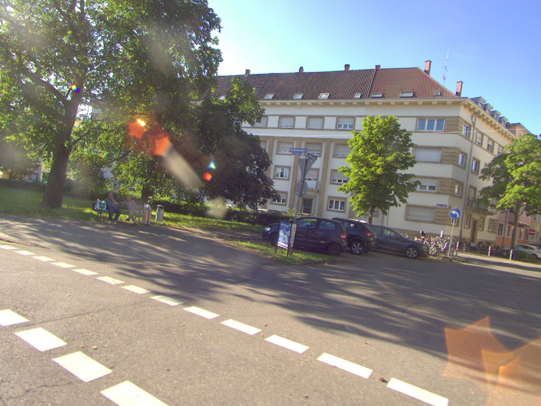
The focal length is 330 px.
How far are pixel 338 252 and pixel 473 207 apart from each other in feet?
110

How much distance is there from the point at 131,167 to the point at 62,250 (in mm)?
18099

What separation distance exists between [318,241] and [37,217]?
11011 millimetres

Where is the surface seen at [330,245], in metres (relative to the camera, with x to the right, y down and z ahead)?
(2.47, 1.69, 13.89)

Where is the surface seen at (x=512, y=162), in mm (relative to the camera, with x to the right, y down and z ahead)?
(22632, -3657, 32368)

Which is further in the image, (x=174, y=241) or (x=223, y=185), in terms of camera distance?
(x=223, y=185)

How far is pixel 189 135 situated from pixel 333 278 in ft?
45.3

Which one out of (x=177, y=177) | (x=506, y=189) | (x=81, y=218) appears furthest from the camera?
(x=506, y=189)

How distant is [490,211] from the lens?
144ft

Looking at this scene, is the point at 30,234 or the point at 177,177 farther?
the point at 177,177

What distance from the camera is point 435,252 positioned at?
20.7 m

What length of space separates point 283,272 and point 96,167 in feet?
62.0

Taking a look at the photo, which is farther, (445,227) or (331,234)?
(445,227)

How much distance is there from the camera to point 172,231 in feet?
45.3

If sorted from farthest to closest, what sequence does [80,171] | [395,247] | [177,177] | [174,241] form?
1. [80,171]
2. [395,247]
3. [177,177]
4. [174,241]

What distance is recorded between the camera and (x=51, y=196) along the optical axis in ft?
50.8

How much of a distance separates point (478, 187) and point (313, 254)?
3634 cm

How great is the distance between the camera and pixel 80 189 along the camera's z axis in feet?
71.6

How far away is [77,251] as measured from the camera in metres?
8.02

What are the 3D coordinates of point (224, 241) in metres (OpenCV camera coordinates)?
(-1.86, 1.49, 13.18)

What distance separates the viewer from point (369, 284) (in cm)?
859

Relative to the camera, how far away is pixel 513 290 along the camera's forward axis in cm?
1116

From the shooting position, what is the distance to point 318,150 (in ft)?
137
